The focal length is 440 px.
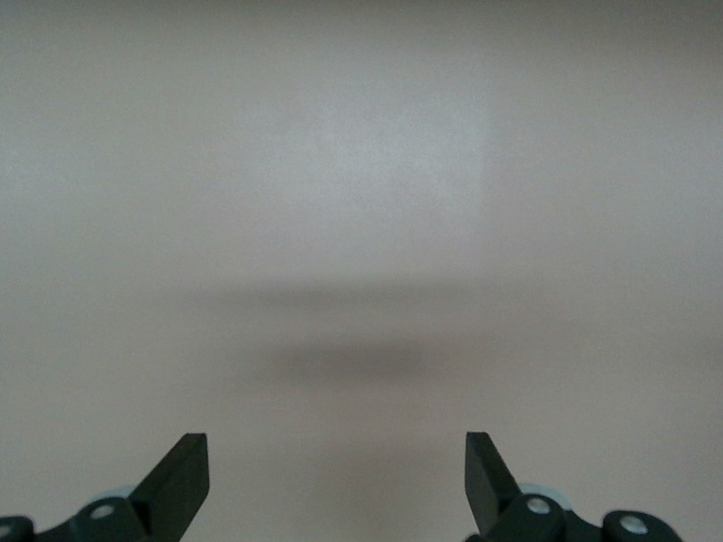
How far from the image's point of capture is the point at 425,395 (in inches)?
21.79

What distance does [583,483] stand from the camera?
1.875ft

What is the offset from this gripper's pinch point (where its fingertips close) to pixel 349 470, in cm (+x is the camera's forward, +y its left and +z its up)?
(40.3, 1.0, -19.1)

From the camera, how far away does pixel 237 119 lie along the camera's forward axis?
0.505m

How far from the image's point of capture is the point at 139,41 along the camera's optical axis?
0.492 m

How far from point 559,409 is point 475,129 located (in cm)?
36.6

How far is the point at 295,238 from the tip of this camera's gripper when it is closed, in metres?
0.383

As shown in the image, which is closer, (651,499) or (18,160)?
(18,160)

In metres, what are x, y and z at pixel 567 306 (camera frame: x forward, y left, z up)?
(0.538, -0.250, -0.038)

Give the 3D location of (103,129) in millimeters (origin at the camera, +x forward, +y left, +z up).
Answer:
(505, 305, 171)

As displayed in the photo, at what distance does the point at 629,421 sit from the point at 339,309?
1.316 ft

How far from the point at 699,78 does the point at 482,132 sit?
255 mm

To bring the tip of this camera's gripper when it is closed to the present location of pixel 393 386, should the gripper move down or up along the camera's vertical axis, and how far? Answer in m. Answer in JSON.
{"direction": "down", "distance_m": 0.077}

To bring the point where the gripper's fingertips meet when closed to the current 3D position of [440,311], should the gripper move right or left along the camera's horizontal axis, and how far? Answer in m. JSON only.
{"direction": "right", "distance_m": 0.102}

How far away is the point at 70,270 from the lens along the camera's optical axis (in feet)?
1.735

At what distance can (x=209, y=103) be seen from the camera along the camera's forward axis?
1.646ft

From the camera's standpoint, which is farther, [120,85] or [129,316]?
[129,316]

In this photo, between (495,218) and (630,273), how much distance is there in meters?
0.183

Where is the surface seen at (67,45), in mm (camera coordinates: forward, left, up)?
(492, 337, 261)

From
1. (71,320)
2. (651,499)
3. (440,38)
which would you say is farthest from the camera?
(651,499)

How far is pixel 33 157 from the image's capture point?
0.509 meters

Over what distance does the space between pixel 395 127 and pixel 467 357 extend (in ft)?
0.958

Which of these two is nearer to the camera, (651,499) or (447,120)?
(447,120)

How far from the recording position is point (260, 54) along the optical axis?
0.494 metres

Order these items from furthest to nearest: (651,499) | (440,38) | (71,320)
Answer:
(651,499), (71,320), (440,38)

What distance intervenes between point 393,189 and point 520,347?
25.1 centimetres

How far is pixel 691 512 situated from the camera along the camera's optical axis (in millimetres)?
578
